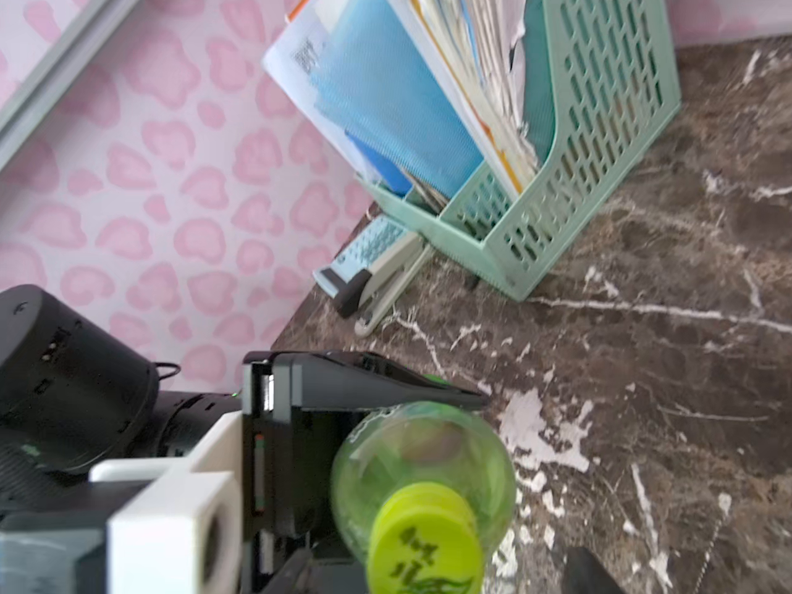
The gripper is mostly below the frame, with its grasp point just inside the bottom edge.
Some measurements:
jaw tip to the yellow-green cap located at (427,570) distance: 7 mm
